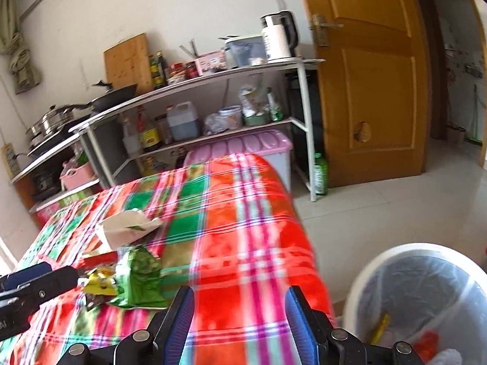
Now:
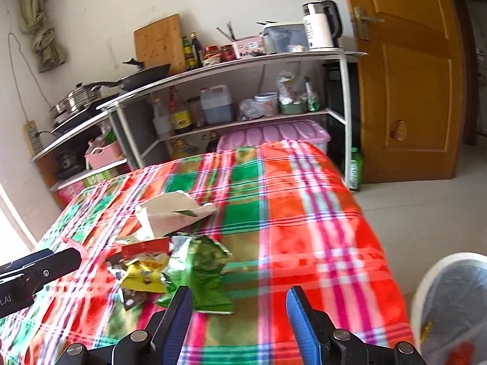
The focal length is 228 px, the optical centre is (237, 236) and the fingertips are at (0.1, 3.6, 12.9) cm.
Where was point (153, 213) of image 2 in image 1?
[109, 230]
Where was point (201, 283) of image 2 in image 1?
[141, 284]
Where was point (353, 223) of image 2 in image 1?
[280, 225]
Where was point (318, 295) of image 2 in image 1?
[237, 292]
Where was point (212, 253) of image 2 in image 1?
[147, 260]
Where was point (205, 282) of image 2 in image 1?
[145, 284]
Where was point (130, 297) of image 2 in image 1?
[91, 300]
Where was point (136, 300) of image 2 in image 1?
[95, 302]
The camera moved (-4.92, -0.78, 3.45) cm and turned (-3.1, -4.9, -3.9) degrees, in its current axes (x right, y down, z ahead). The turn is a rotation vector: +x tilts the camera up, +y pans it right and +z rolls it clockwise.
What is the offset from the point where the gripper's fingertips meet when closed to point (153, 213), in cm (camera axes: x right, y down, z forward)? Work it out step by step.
Same point in image 1: (109, 230)
Lens distortion: too large to triangulate
Estimated depth ≈ 23.7 cm
Right of the camera ≈ -9.2 cm
Down from the camera ≈ -2.4 cm
Offset = (right, down, depth) − fingertips = (-9.2, -2.4, 23.7) − (0.1, 3.6, 12.9) = (-9.3, -6.0, 10.8) cm
Between the fingers? no
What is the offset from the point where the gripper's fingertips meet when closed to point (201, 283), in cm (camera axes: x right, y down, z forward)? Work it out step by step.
Same point in image 1: (141, 284)
Lens distortion: too large to triangulate
Estimated depth ≈ 18.2 cm
Right of the camera = (x − centre x) × depth ÷ focal length = (201 − 237) × 18.2 ÷ 228 = -2.9 cm
Down from the camera = (y − centre y) × depth ÷ focal length = (283 − 236) × 18.2 ÷ 228 = 3.8 cm
Offset = (right, down, depth) − fingertips = (-2.9, 3.8, 18.2) − (0.1, 3.6, 12.9) = (-3.0, 0.2, 5.3) cm
Between the fingers? no
